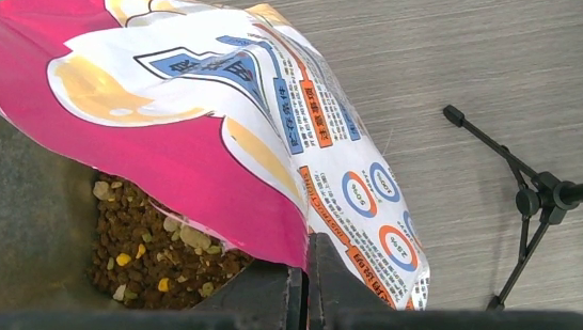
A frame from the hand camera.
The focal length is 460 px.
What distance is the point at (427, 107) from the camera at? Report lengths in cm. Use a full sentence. Looking through the camera, the point at (427, 107) is about 43.4 cm away.
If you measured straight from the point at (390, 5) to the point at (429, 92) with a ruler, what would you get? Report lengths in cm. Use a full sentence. The segment joining the point at (390, 5) and the point at (429, 92) has a length of 9.4 cm.
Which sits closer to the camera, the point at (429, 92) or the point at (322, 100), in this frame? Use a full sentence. In this photo, of the point at (429, 92) and the point at (322, 100), the one closer to the camera is the point at (322, 100).
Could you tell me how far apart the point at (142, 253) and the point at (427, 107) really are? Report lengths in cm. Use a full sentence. The point at (142, 253) and the point at (427, 107) sit about 28.4 cm from each other.
